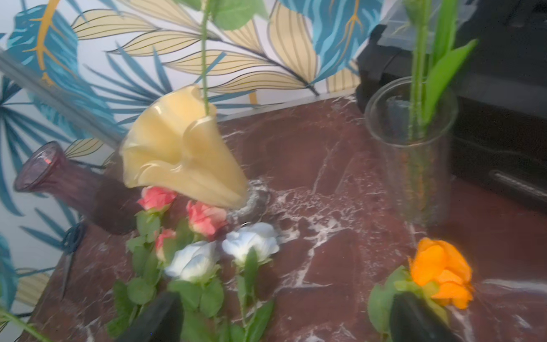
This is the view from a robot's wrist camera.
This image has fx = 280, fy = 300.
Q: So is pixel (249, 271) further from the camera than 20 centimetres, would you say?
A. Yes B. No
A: A. Yes
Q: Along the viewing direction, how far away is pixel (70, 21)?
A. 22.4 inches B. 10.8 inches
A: A. 22.4 inches
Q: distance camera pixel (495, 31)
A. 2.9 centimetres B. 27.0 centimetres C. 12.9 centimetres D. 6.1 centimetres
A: B. 27.0 centimetres
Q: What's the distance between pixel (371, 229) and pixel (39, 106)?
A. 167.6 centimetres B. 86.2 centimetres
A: B. 86.2 centimetres
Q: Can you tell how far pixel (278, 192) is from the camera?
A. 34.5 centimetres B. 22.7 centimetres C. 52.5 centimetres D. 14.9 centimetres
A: C. 52.5 centimetres
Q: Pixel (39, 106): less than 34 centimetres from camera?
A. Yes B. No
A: B. No
